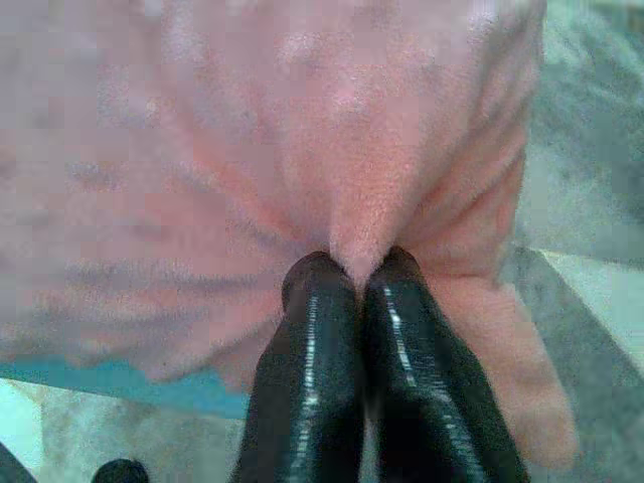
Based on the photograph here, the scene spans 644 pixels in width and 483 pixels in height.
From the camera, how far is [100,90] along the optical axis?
0.370 ft

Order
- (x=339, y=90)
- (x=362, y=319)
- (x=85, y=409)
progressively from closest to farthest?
(x=362, y=319)
(x=339, y=90)
(x=85, y=409)

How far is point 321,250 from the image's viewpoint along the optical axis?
0.10 m

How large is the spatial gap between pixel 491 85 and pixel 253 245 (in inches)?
2.82

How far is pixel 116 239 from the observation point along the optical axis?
111 millimetres

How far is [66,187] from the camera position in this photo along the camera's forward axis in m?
0.12

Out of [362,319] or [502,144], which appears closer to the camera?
[362,319]

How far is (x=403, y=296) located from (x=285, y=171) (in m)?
0.05

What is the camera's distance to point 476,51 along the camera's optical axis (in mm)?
94

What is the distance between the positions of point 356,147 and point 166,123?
54 mm

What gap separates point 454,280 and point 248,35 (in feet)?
0.27

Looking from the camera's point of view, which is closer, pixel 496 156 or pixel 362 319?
pixel 362 319

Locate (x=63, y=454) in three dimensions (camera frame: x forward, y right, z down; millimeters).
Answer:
(494, -317, 262)

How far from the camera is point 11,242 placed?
11.7 cm

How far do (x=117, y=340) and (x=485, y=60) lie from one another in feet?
0.41

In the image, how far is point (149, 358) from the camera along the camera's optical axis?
0.12 metres

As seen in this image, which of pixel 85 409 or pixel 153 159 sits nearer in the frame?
pixel 153 159

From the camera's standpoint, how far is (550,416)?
0.325ft

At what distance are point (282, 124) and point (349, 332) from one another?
0.06 metres

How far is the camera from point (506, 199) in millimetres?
114

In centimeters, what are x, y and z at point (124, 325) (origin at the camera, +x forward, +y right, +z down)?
(11.6, -5.7, 2.5)

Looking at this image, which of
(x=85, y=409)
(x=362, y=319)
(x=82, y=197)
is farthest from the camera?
(x=85, y=409)

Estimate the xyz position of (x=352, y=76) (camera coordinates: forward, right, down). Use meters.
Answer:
(0.094, 0.007, -0.038)
